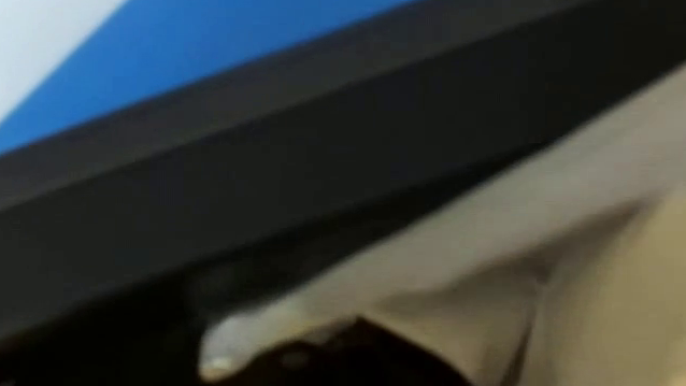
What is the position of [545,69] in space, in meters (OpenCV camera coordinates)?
(0.024, -0.015, 0.092)

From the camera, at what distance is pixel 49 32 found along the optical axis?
11.1cm

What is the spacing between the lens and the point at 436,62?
3.74 inches

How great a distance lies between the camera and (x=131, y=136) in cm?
10.4

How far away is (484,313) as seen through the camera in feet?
0.336

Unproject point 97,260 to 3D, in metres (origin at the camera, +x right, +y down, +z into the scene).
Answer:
(-0.032, 0.009, 0.102)

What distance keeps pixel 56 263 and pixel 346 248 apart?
38 millimetres

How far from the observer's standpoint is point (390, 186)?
3.70 inches

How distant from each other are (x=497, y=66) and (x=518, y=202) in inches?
0.65

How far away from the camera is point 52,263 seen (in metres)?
0.104

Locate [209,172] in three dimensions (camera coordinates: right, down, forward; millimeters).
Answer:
(-17, -3, 100)

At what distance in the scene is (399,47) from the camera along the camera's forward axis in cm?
9.7

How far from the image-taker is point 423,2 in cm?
9.7

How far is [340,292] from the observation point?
0.102 meters

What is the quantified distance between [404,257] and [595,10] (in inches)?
1.47

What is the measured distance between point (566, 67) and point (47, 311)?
7.2 cm

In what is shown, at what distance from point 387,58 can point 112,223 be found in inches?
1.61

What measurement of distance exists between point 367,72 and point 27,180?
0.048 m
